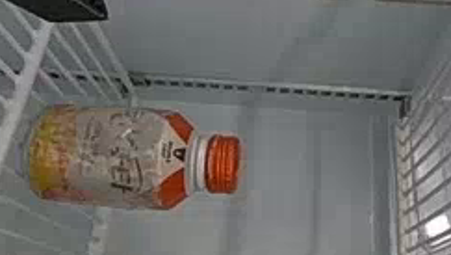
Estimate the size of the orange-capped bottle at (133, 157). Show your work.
Real size: about 12.6 cm
Endpoints: (26, 154), (238, 161)
Size in the image = sqrt((238 - 26)^2 + (161 - 154)^2) = 212 px
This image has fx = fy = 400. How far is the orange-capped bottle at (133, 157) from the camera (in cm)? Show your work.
Distance = focal length * real size / size in the image = 400 * 12.6 / 212 = 23.8 cm
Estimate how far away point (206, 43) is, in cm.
35.0
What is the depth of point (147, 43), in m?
0.36
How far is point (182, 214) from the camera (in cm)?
39.5
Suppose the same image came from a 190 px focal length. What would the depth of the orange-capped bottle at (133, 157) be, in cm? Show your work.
Distance = focal length * real size / size in the image = 190 * 12.6 / 212 = 11.3 cm
